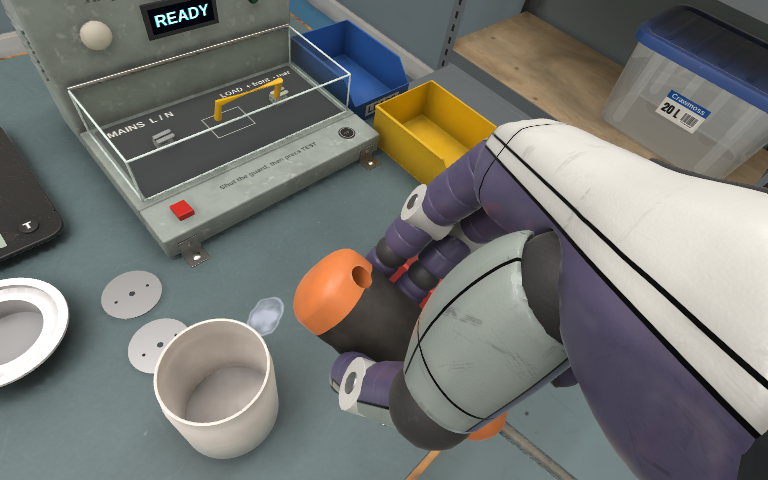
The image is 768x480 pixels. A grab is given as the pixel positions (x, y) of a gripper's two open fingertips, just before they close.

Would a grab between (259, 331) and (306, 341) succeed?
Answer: No

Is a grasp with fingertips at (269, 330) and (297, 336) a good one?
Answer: No

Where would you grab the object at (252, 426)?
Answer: [[150, 419], [187, 400]]

